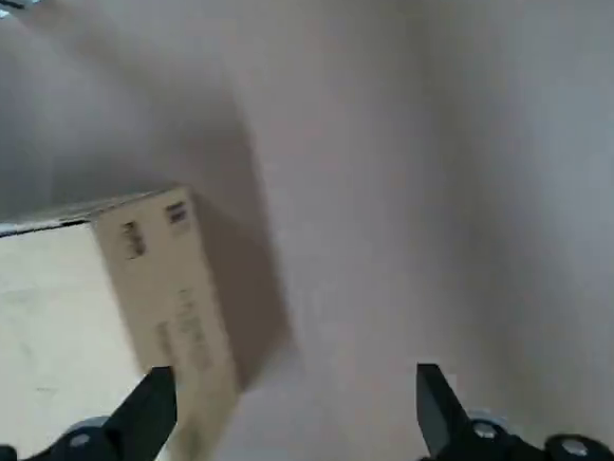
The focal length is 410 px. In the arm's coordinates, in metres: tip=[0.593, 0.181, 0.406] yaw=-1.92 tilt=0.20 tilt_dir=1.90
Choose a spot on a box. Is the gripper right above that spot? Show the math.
Box: pixel (141, 287)
Going straight down, the gripper lands at: (363, 194)
Offset right in the picture ≈ -0.228 m
Offset up in the picture ≈ -0.079 m
Picture right, in the arm's axes = (cos(yaw), sin(yaw)) = (cos(-1.92), sin(-1.92)) = (-0.342, -0.940)
Picture up, in the arm's axes = (-sin(yaw), cos(yaw)) = (0.940, -0.342)
Move = offset right × picture right + offset up × picture up = -0.228 × (-0.342, -0.940) + (-0.079) × (0.940, -0.342) = (0.004, 0.241) m
Target = tip + move = (0.593, 0.181) + (0.004, 0.241) = (0.597, 0.422) m
Distance to move = √(0.004² + 0.241²) = 0.241 m
Lined up (within 0.02 m)? 0.241 ≥ 0.02, so no
